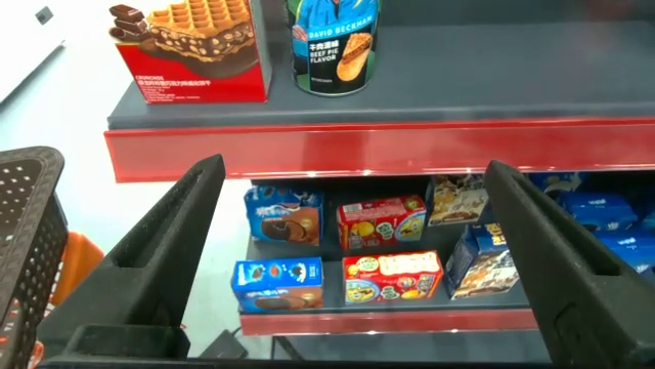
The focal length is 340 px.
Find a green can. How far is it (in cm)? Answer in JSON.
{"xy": [333, 25], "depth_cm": 22.3}
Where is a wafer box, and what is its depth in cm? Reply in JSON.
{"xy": [191, 46], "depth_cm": 22.4}
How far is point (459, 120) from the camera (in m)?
0.247
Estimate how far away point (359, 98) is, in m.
0.258
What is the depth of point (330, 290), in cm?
54.9
